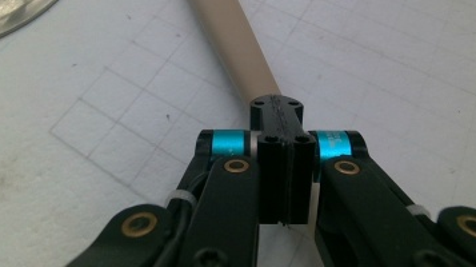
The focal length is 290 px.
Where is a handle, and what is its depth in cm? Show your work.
Location: (223, 18)
Endpoints: (206, 32), (243, 14)
Size in pixels = sqrt((243 - 206)**2 + (32 - 14)**2) = 41 px
Physical size ~ 2.1 cm
Distance from the camera = focal length * physical size / size in pixels = 290 * 2.1 / 41 = 14.9 cm
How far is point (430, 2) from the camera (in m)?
0.17
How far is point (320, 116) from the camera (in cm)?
13.5
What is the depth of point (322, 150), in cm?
7.8
